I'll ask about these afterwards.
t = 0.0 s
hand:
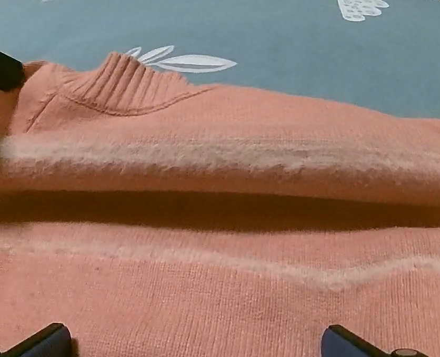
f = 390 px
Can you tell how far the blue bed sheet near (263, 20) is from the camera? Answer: Around 39.9 cm
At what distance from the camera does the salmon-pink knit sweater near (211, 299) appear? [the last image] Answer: Around 15.4 cm
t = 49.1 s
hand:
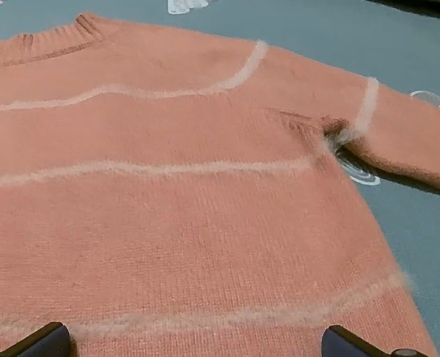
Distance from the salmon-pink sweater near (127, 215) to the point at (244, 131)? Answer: Around 9.3 cm
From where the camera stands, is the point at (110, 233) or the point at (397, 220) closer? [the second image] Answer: The point at (110, 233)
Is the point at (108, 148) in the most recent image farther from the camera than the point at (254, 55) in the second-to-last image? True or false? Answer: False
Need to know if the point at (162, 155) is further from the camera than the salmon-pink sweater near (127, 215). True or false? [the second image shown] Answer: True
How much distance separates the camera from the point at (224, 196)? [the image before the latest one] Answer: Around 18.5 cm
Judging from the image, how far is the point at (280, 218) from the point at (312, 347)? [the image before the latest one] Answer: Around 6.5 cm
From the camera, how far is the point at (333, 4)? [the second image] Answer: Around 54.5 cm
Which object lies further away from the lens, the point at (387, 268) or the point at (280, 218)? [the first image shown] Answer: The point at (280, 218)
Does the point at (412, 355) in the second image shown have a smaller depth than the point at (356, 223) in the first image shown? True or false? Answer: True
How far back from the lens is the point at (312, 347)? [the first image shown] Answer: Around 13.6 cm
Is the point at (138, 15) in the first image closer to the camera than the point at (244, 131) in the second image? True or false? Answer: False
